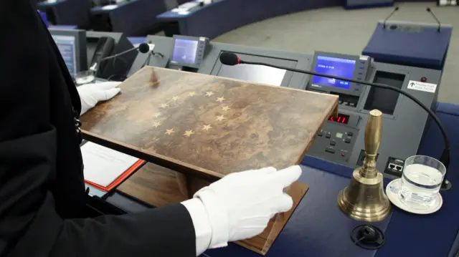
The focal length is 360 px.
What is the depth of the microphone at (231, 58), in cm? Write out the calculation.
Edges: (219, 56), (240, 60)
Actual size across the view ≈ 5.8 cm
Size in pixels = √((240 − 219)² + (60 − 56)²) = 21 px
Distance from the camera = focal length × actual size / size in pixels = 360 × 5.8 / 21 = 99.4 cm
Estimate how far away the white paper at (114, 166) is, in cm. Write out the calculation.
Edges: (86, 142), (143, 161)
Actual size across the view ≈ 17.3 cm
Size in pixels = √((143 − 86)² + (161 − 142)²) = 60 px
Distance from the camera = focal length × actual size / size in pixels = 360 × 17.3 / 60 = 103.8 cm
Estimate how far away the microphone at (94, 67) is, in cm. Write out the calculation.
Edges: (76, 84), (153, 44)
Actual size across the view ≈ 41.3 cm
Size in pixels = √((153 − 76)² + (84 − 44)²) = 87 px
Distance from the camera = focal length × actual size / size in pixels = 360 × 41.3 / 87 = 170.9 cm
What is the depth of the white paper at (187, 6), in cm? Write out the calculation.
Edges: (174, 12), (200, 2)
Actual size across the view ≈ 31.1 cm
Size in pixels = √((200 − 174)² + (12 − 2)²) = 28 px
Distance from the camera = focal length × actual size / size in pixels = 360 × 31.1 / 28 = 399.9 cm
